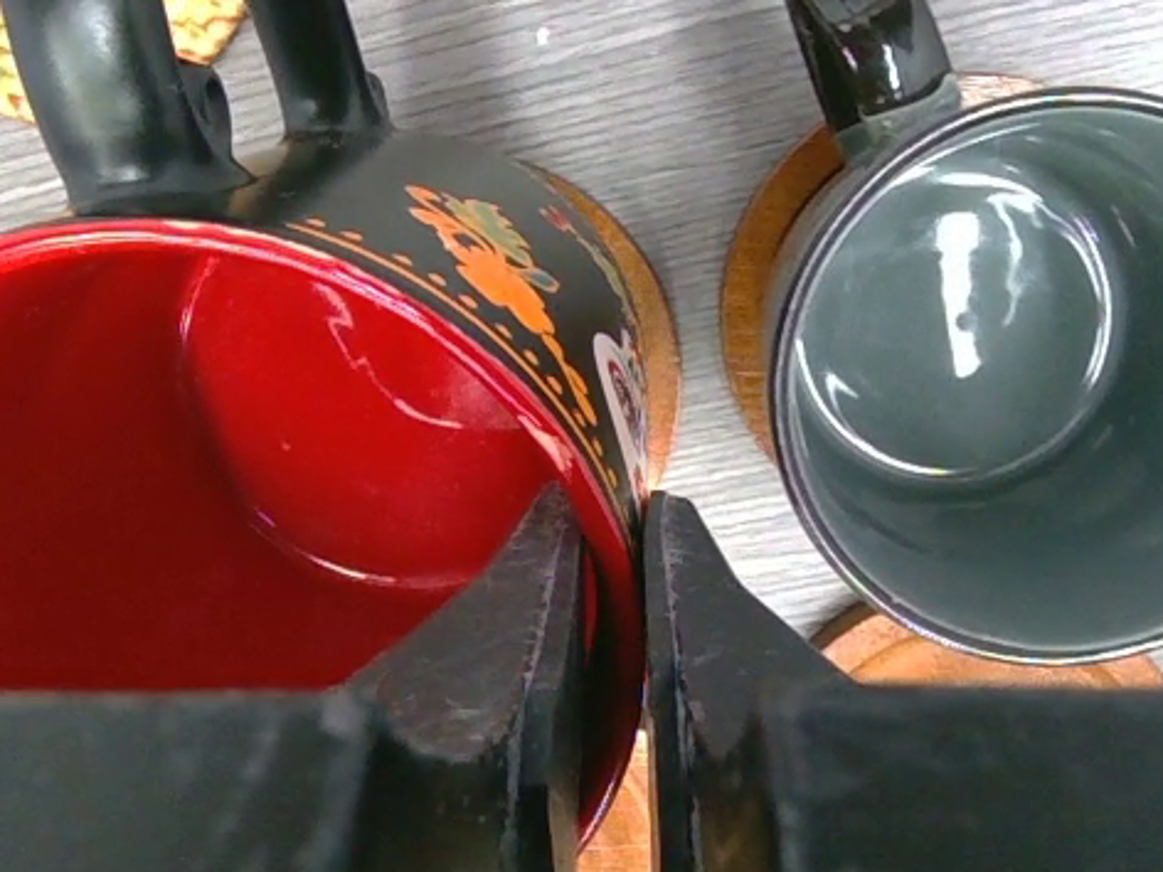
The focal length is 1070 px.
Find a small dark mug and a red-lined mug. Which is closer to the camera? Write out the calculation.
Small dark mug: at (1068, 343), depth ≈ 23.9 cm
Red-lined mug: at (188, 429), depth ≈ 19.0 cm
Comparison: 19.0 < 23.9
Closer to the camera: red-lined mug
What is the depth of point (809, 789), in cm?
3.2
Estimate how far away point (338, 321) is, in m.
0.188
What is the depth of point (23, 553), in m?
0.156
